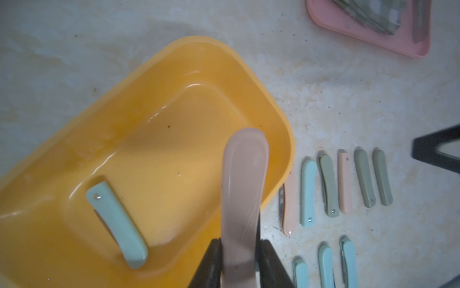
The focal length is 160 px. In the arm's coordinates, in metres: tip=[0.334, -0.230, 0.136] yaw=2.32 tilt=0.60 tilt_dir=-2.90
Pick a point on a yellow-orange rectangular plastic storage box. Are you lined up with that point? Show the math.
Yellow-orange rectangular plastic storage box: at (149, 82)
Spot straight below the gripper: (234, 241)
Gap right in the picture ≈ -0.060 m
Gap up in the picture ≈ 0.113 m
Picture right, in the arm's axes = (cos(yaw), sin(yaw)) = (cos(2.32), sin(2.32)) = (-0.681, 0.732)
Picture up, in the arm's axes = (-sin(yaw), cos(yaw)) = (-0.732, -0.681)
Move = gap right * picture right + gap up * picture up = -0.060 * (-0.681, 0.732) + 0.113 * (-0.732, -0.681) = (-0.042, -0.121) m
Target = tip + move = (0.334, -0.230) + (-0.042, -0.121) = (0.292, -0.351) m
Distance to move = sqrt((-0.042)^2 + (-0.121)^2) = 0.128 m
Lined up (within 0.02 m)? 0.128 >= 0.02, so no
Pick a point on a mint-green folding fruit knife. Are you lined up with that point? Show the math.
Mint-green folding fruit knife: at (116, 221)
Spot straight below the gripper: (234, 241)
Gap right in the picture ≈ -0.093 m
Gap up in the picture ≈ -0.017 m (measured parallel to the ground, though from here the point appears above the landing spot)
Picture right, in the arm's axes = (cos(yaw), sin(yaw)) = (cos(2.32), sin(2.32)) = (-0.681, 0.732)
Picture up, in the arm's axes = (-sin(yaw), cos(yaw)) = (-0.732, -0.681)
Move = gap right * picture right + gap up * picture up = -0.093 * (-0.681, 0.732) + (-0.017) * (-0.732, -0.681) = (0.076, -0.056) m
Target = tip + move = (0.334, -0.230) + (0.076, -0.056) = (0.410, -0.286) m
Distance to move = sqrt(0.076^2 + (-0.056)^2) = 0.094 m
Lined up (within 0.02 m)? 0.094 >= 0.02, so no
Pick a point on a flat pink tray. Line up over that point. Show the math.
Flat pink tray: at (348, 30)
Spot straight below the gripper: (234, 241)
Gap right in the picture ≈ 0.248 m
Gap up in the picture ≈ 0.254 m
Picture right, in the arm's axes = (cos(yaw), sin(yaw)) = (cos(2.32), sin(2.32)) = (-0.681, 0.732)
Picture up, in the arm's axes = (-sin(yaw), cos(yaw)) = (-0.732, -0.681)
Move = gap right * picture right + gap up * picture up = 0.248 * (-0.681, 0.732) + 0.254 * (-0.732, -0.681) = (-0.355, 0.009) m
Target = tip + move = (0.334, -0.230) + (-0.355, 0.009) = (-0.021, -0.221) m
Distance to move = sqrt((-0.355)^2 + 0.009^2) = 0.355 m
Lined up before the move (within 0.02 m)? 0.355 >= 0.02, so no
